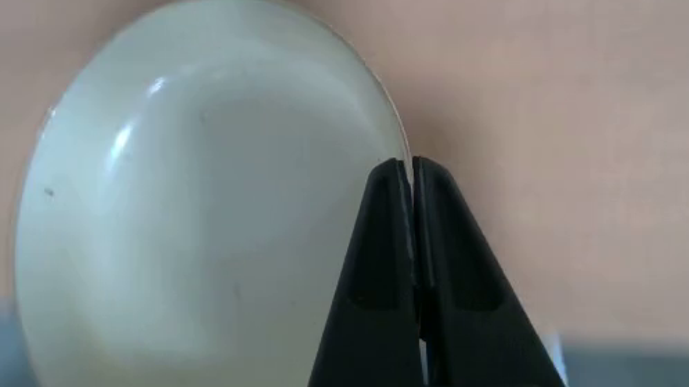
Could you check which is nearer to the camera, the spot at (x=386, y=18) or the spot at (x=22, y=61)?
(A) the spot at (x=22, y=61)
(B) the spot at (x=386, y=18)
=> (B) the spot at (x=386, y=18)
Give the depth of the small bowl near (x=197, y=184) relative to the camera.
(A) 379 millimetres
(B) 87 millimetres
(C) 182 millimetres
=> (C) 182 millimetres
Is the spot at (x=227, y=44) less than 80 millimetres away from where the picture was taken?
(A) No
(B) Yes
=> (A) No
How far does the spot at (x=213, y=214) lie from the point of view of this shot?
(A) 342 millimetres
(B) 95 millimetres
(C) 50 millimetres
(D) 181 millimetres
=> (D) 181 millimetres
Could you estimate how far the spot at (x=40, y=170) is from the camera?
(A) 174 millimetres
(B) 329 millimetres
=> (A) 174 millimetres
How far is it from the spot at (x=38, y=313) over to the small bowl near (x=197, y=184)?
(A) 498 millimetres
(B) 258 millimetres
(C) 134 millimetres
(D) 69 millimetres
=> (D) 69 millimetres
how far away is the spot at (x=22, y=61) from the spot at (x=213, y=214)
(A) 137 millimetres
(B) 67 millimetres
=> (A) 137 millimetres
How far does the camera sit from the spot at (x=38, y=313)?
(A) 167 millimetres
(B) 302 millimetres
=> (A) 167 millimetres
